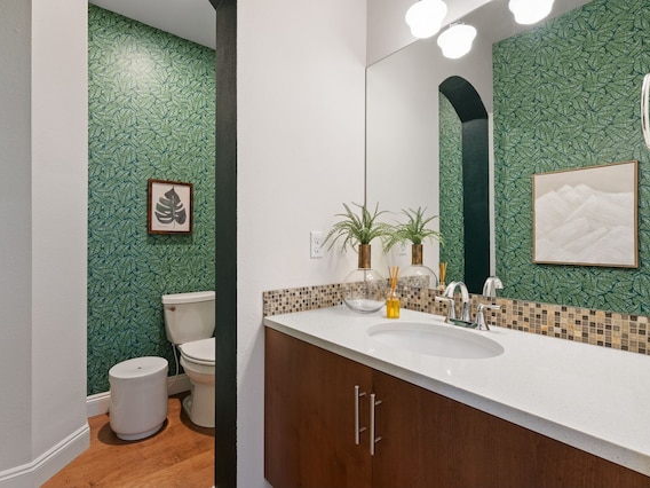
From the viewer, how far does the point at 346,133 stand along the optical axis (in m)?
1.70

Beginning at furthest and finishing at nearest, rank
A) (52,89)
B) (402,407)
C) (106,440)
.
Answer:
(106,440) > (52,89) > (402,407)

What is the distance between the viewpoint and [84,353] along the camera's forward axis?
1.86 m

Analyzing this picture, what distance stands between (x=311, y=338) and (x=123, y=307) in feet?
6.00

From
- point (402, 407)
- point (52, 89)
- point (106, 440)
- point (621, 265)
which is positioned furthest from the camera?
point (106, 440)

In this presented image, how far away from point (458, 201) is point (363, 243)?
447 millimetres

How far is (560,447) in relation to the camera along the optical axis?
644mm

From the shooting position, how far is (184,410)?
232 cm

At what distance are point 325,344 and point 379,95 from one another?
1.28 m

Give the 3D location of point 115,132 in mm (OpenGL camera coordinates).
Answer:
(-1458, 773, -2293)

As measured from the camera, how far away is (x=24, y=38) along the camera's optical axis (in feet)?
4.92

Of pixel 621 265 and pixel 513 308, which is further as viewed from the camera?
pixel 513 308

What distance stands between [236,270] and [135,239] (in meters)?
1.49

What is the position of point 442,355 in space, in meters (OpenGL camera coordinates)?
(0.44, -0.42, -1.31)

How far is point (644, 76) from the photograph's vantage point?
100 centimetres

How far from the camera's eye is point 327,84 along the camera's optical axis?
5.31 ft

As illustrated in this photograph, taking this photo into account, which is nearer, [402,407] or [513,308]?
[402,407]

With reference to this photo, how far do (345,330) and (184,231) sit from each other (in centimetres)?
186

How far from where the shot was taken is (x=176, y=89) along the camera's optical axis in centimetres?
257

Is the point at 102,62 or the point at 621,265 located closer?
the point at 621,265

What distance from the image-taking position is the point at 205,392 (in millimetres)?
2108

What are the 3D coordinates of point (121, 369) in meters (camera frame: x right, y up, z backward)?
(-1.24, -0.76, -2.01)

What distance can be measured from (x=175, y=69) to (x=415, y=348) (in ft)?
8.55
